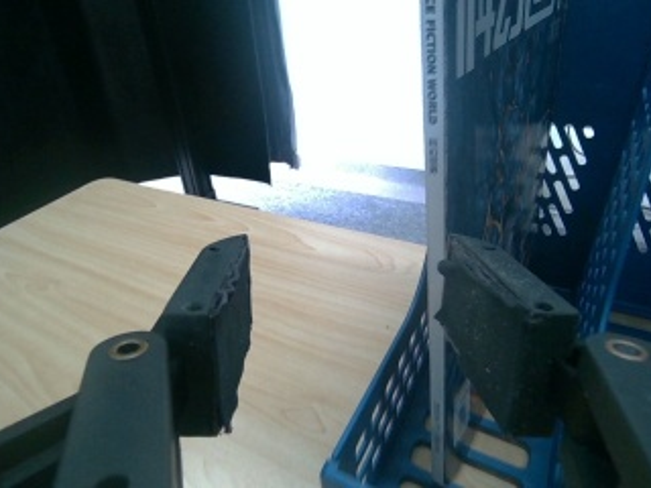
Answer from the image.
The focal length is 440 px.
Q: Is the spot at (269, 214) less than 11 in away from where the picture was taken?
A: no
Q: The spot at (11, 387) nearer to the lens than the spot at (391, 354)?
A: no
Q: Is the camera more than 6 in away from the spot at (237, 356)?
A: no
